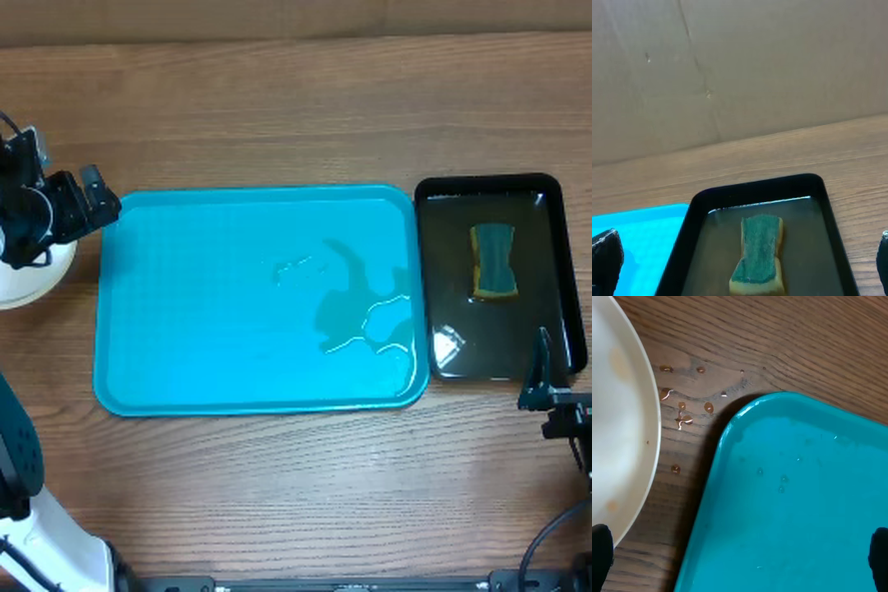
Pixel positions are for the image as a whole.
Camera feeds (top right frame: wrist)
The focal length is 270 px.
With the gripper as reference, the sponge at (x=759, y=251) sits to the right.
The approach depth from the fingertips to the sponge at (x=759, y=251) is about 0.143 m.
